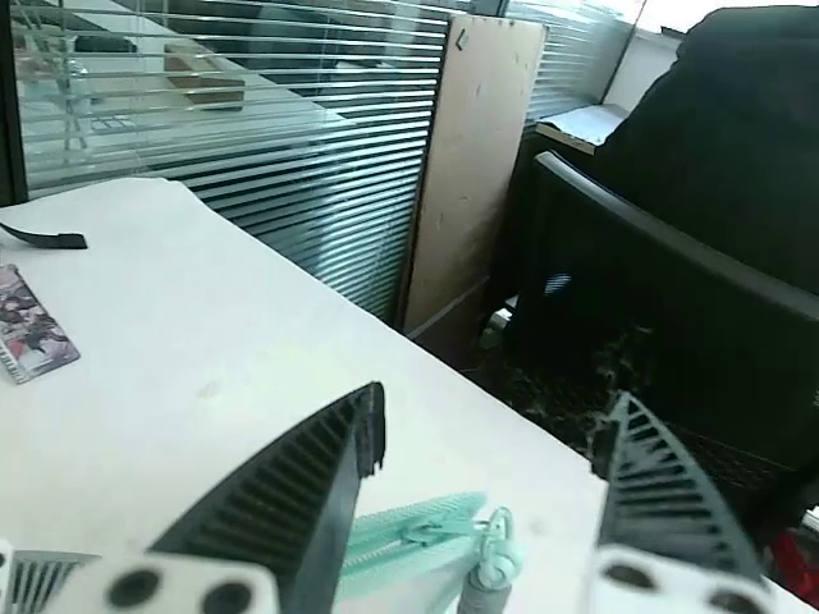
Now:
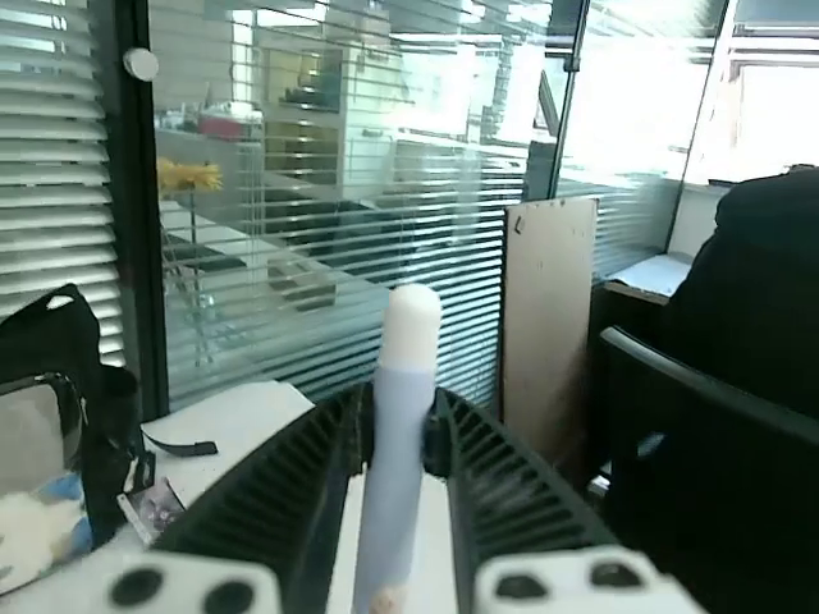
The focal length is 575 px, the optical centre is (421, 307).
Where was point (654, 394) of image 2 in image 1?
[581, 231]
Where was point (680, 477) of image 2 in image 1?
[587, 318]
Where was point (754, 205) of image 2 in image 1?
[723, 36]
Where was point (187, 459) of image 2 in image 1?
[48, 253]
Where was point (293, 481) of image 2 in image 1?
on the gripper
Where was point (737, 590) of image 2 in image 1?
hidden
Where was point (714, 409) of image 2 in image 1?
[638, 251]
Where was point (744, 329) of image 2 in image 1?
[682, 173]
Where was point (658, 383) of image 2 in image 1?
[588, 219]
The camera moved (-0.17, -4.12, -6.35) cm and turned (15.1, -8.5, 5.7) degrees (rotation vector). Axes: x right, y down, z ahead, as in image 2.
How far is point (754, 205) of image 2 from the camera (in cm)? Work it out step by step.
In image 1: (723, 36)
Lens distortion: small
Corrected for the turn = (723, 36) rotated by (-15.1, 8.5, -5.7) degrees = (785, 158)
Disparity in y = 158 - 205 = -47 px
Pixels from centre = 158 - 307 = -149 px
Depth = (focal length · move down - pixels from centre · move ahead) / disparity = (575 · (-4.12) - (-149) · (-6.35)) / (-47) = (-2369 - 946.15) / (-47) = -3315.15 / (-47) = 70.5 cm
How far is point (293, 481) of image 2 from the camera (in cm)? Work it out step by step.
In image 1: it moves with the camera, so can't triangulate
Depth ≈ 9.8 cm
